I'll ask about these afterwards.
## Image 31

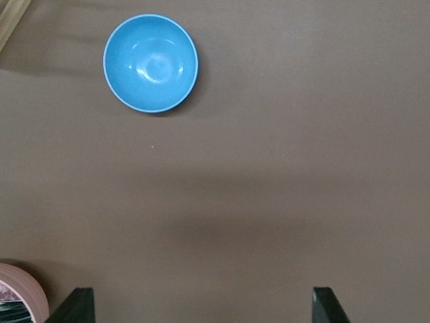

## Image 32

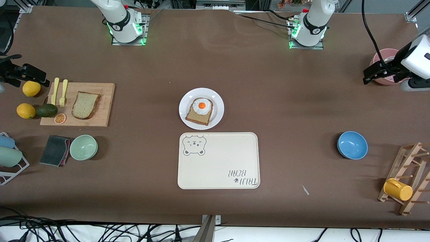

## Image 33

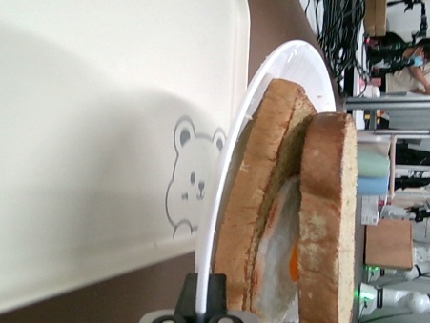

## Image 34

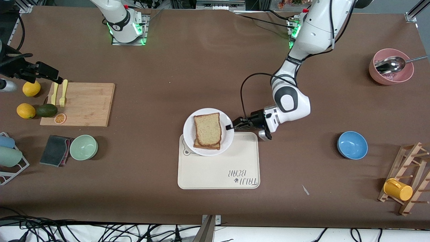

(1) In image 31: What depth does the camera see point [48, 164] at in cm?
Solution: 60.8
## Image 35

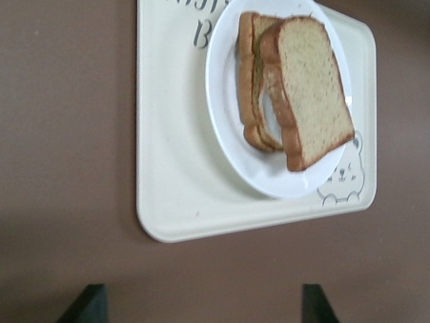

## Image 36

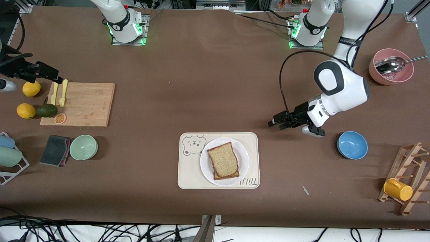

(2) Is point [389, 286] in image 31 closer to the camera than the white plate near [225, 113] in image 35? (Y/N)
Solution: N
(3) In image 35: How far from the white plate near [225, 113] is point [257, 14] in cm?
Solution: 9.9
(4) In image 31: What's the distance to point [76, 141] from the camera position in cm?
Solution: 59.7
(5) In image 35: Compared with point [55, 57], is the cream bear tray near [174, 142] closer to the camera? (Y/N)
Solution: N
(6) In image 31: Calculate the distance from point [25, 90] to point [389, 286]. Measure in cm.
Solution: 66.7
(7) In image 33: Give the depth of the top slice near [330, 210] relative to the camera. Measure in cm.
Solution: 16.1
